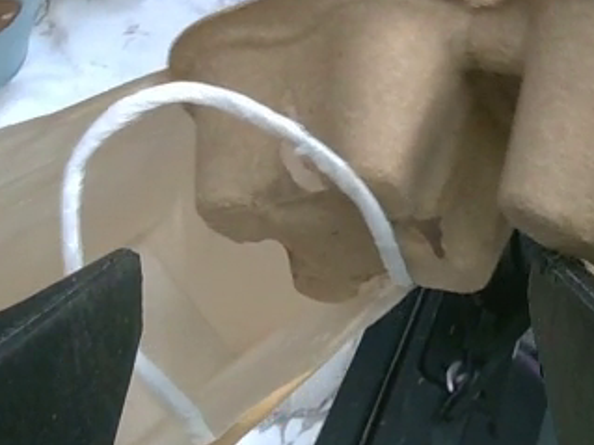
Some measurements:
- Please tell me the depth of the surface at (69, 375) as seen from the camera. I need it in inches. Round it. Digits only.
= 5
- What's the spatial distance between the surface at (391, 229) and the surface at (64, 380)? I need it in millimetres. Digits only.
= 81
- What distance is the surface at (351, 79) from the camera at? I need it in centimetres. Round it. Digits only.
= 16
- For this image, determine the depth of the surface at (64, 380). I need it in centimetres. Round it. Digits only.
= 12
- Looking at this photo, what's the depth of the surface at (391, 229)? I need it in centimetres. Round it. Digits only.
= 17
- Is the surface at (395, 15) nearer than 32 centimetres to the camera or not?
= yes
